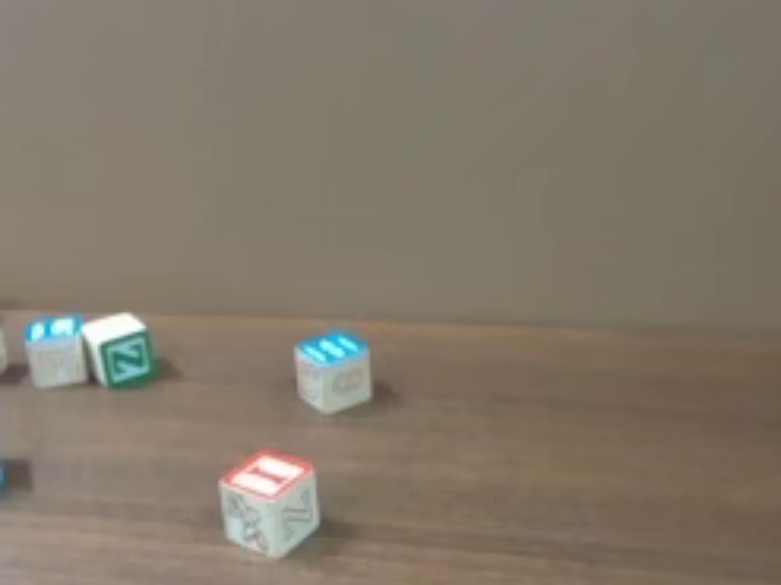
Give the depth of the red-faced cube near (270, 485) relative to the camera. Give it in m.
The camera is 0.428 meters from the red-faced cube near (270, 485).
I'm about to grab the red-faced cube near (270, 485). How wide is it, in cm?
I'd say 4.0 centimeters.
